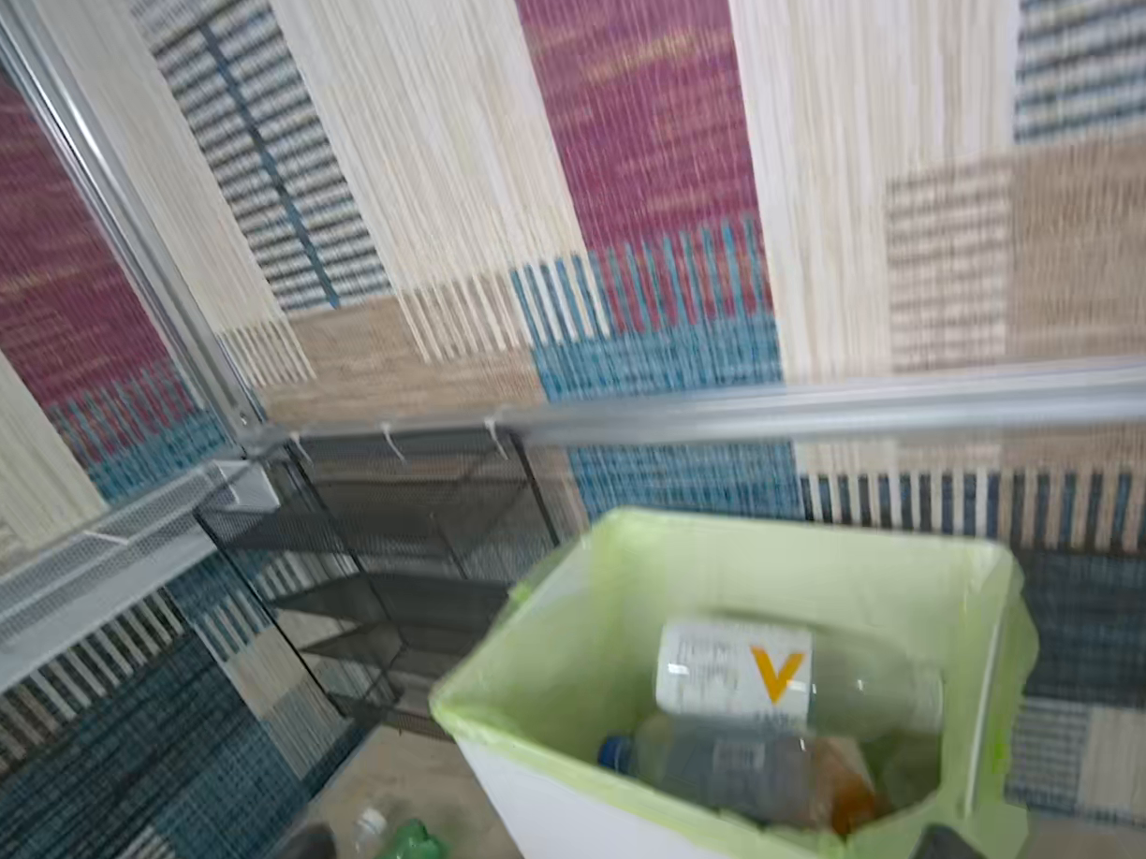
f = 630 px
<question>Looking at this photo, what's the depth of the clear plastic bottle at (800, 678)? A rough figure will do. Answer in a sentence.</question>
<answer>In this image, the depth of the clear plastic bottle at (800, 678) is roughly 41 cm.</answer>
